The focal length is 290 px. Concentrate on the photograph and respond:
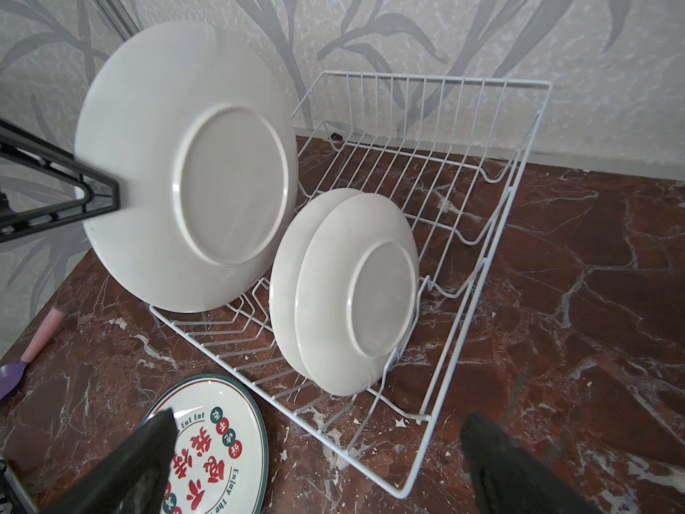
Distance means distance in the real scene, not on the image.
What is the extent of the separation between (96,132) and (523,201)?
0.488 meters

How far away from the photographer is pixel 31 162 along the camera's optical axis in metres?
0.123

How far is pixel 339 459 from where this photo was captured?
330 mm

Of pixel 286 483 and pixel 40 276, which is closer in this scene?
pixel 286 483

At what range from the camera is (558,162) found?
46.1 centimetres

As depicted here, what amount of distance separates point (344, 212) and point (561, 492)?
22.0 cm

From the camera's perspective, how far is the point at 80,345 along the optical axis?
1.544 ft

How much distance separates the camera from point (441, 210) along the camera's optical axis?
456 millimetres

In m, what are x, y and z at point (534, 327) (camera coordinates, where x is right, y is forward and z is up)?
(0.220, 0.360, -0.078)

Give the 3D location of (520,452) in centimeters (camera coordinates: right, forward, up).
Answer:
(4.4, 7.6, -4.6)

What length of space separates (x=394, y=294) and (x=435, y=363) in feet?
0.375

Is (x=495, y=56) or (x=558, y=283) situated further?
(x=495, y=56)

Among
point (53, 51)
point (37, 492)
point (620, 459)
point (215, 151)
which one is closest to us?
point (215, 151)

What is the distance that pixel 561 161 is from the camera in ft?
1.515

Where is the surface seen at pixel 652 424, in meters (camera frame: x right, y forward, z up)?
(0.291, 0.303, -0.148)

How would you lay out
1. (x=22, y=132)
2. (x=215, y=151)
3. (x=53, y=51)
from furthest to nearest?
1. (x=53, y=51)
2. (x=215, y=151)
3. (x=22, y=132)

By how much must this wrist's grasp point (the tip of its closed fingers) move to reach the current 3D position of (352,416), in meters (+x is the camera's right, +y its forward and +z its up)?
(0.021, 0.255, -0.128)

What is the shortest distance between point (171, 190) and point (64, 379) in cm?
51.3

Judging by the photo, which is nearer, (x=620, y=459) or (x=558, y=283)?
(x=620, y=459)

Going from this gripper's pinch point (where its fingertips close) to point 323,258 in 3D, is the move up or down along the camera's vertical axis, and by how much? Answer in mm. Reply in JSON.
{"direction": "up", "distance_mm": 50}

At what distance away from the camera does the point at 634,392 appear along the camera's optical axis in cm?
31.7

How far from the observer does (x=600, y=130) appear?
443 mm

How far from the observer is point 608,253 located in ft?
1.265

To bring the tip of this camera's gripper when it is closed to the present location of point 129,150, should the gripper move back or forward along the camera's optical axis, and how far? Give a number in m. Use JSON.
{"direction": "forward", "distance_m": 0.058}

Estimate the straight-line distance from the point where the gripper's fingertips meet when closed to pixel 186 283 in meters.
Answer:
0.147

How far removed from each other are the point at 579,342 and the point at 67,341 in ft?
2.555

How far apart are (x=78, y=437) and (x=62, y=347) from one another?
0.172 m
